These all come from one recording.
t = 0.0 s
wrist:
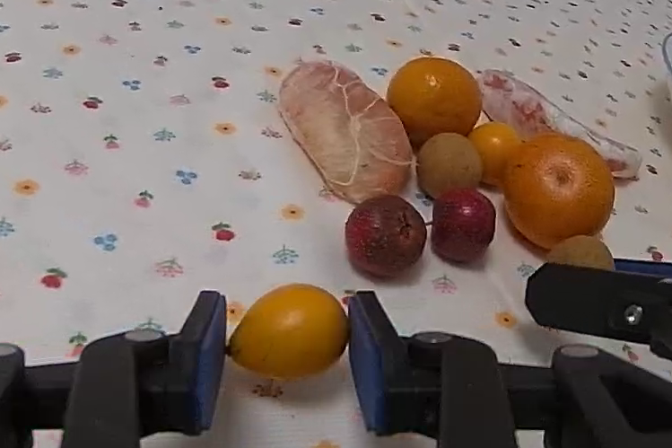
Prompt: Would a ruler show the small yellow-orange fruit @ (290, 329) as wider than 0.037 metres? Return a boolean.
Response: False

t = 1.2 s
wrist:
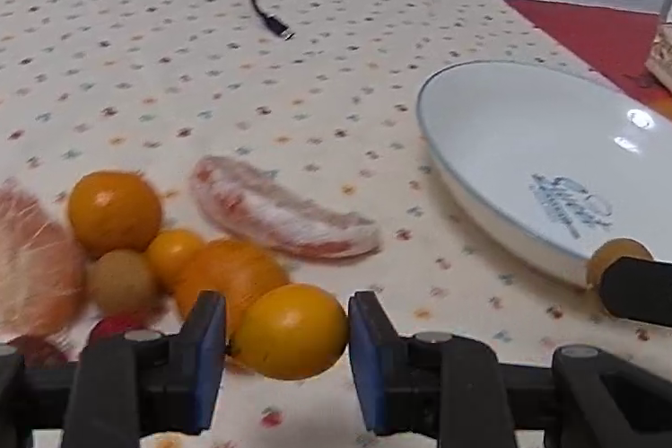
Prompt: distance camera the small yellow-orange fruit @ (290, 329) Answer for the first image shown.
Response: 0.150 metres or so.

